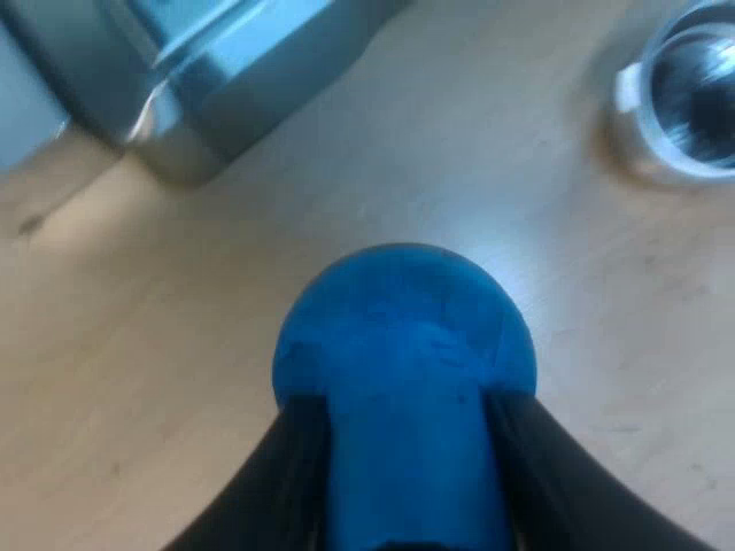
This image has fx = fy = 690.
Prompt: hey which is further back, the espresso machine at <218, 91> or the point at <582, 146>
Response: point at <582, 146>

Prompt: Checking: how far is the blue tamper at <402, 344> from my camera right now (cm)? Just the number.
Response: 11.2

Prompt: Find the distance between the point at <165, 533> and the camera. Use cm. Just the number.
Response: 25.6

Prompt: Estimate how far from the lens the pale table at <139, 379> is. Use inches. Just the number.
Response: 10.0

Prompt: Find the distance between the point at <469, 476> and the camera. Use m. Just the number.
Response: 0.090

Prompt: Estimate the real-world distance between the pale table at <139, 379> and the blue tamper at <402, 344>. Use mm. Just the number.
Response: 171

